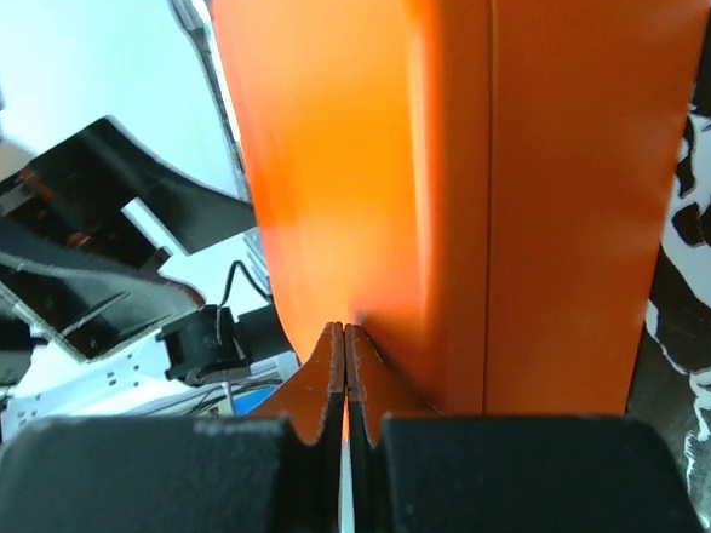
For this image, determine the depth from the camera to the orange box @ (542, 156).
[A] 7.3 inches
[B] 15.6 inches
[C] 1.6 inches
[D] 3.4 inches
[D] 3.4 inches
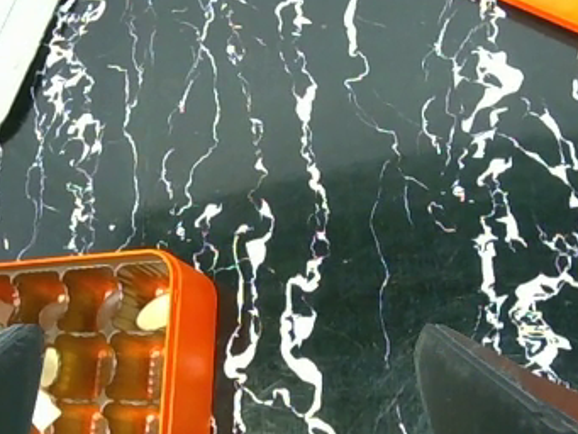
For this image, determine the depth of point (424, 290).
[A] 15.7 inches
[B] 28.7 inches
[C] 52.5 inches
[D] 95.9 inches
[A] 15.7 inches
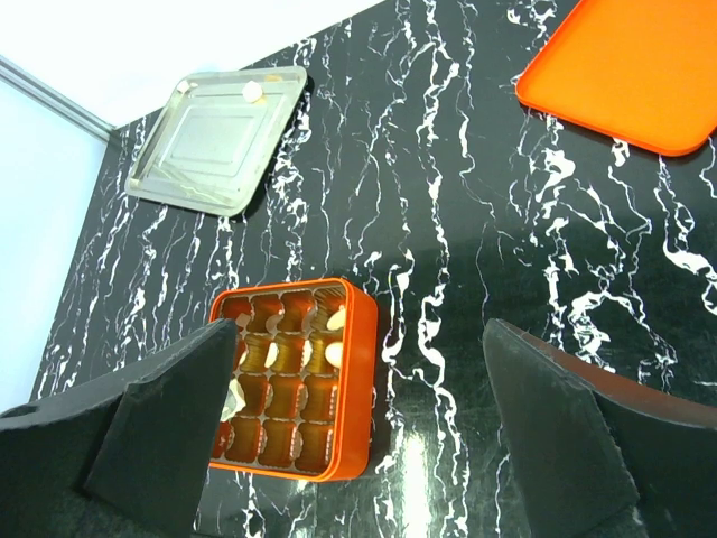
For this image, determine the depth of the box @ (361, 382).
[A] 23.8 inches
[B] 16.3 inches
[B] 16.3 inches
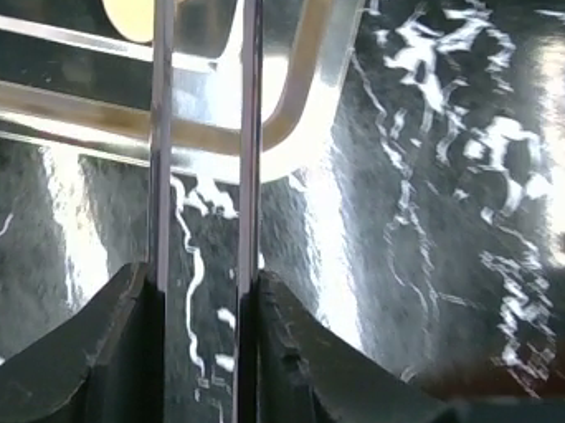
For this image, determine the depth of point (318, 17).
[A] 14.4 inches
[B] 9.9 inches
[B] 9.9 inches
